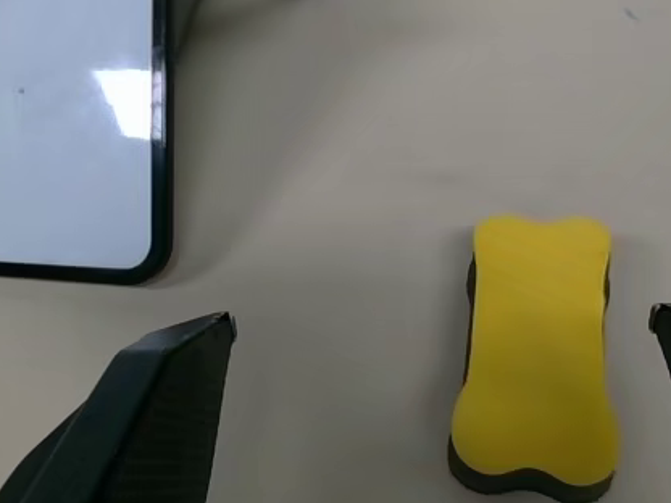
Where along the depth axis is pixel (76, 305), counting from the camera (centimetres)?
20 centimetres.
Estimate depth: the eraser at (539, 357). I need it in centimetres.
15 centimetres.
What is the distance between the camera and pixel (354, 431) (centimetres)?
16 centimetres.
